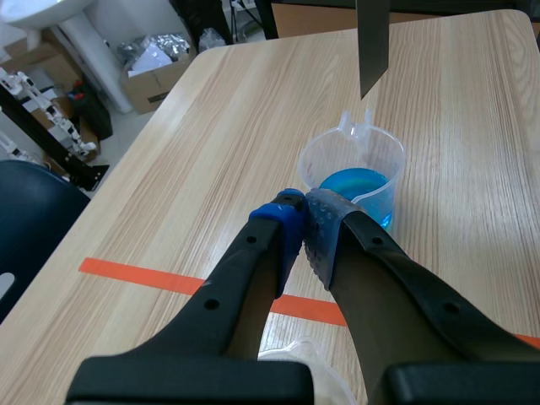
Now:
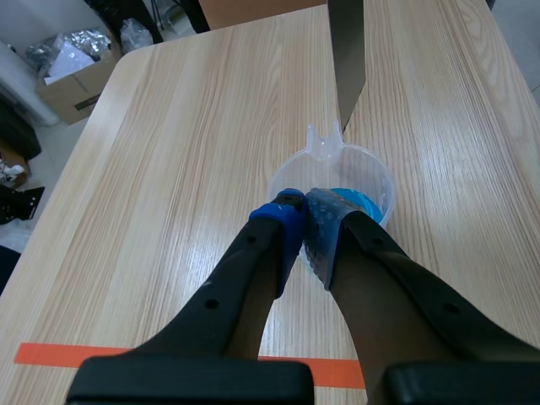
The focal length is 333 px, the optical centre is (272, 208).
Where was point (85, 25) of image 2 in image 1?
[170, 30]
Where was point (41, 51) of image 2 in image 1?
[130, 48]
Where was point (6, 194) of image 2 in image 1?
[77, 166]
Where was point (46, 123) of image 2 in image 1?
[121, 111]
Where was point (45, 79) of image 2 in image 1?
[128, 72]
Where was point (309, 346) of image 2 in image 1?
[314, 290]
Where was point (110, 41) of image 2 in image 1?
[188, 46]
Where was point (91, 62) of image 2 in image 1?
[169, 62]
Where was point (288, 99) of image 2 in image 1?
[336, 99]
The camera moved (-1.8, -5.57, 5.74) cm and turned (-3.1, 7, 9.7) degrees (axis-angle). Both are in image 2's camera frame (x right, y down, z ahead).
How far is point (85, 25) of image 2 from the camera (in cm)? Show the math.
In image 1: (170, 30)
Lens distortion: small
With the camera's turn undone = (170, 30) rotated by (3.1, -7, -9.7) degrees = (86, 21)
Shift in y = 21 − 25 = -4 px, too small to triangulate
Depth by eye ≈ 214.2 cm
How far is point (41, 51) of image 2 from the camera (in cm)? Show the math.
In image 1: (130, 48)
Lens distortion: small
With the camera's turn undone = (130, 48) rotated by (3.1, -7, -9.7) degrees = (45, 46)
Shift in y = 46 − 51 = -5 px, too small to triangulate
Depth by eye ≈ 193.7 cm
